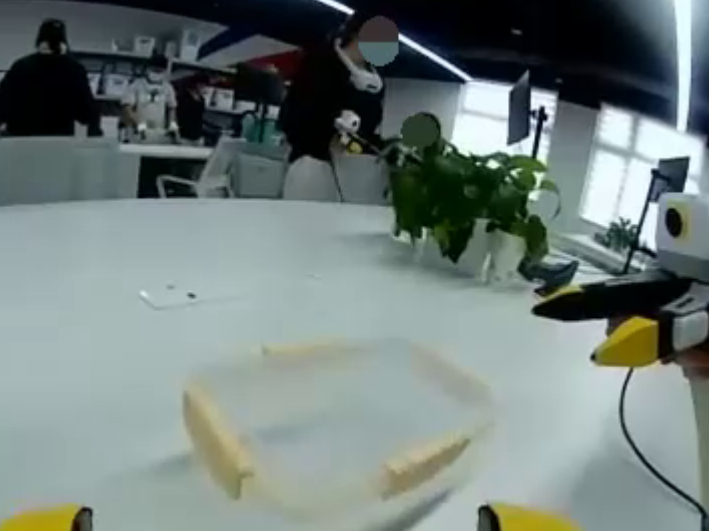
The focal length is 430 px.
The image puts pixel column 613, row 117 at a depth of 16.0 ft.
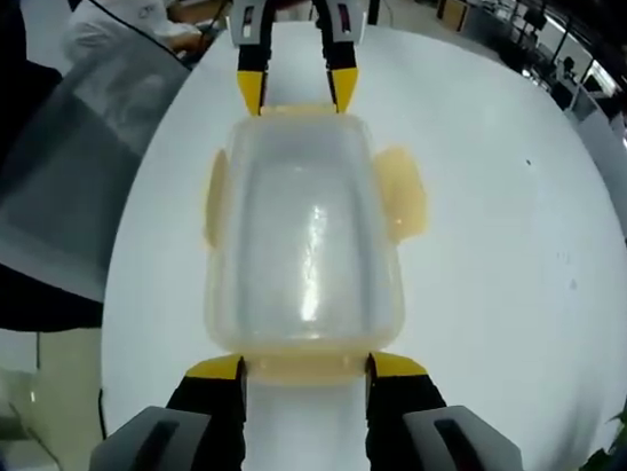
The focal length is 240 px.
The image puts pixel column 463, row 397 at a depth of 0.5 ft.
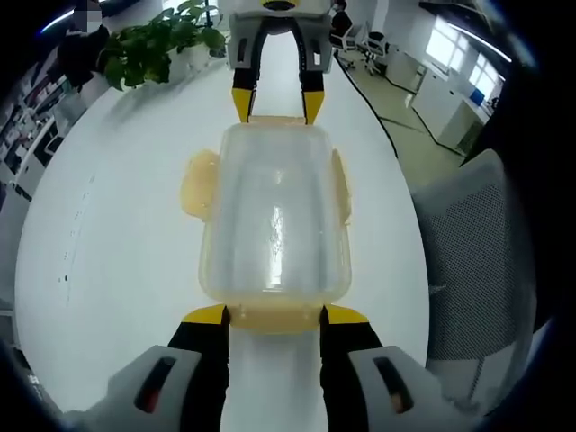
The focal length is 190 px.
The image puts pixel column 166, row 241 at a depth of 0.7 ft.
